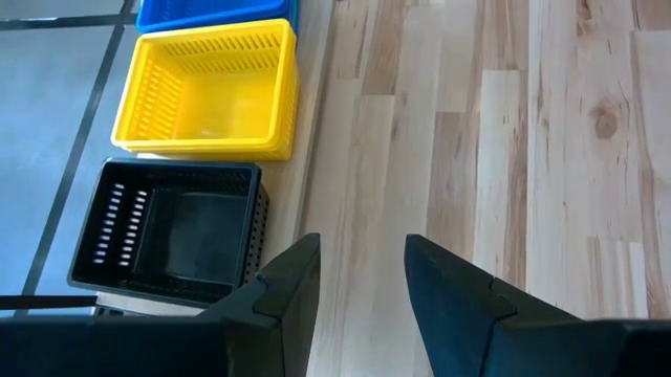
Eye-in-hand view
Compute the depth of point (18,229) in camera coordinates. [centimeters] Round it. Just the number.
167
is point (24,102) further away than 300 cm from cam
No
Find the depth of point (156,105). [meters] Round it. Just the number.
0.34
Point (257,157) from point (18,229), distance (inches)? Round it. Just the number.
81
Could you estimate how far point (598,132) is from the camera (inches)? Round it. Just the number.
12
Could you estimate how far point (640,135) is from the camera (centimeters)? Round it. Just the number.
31
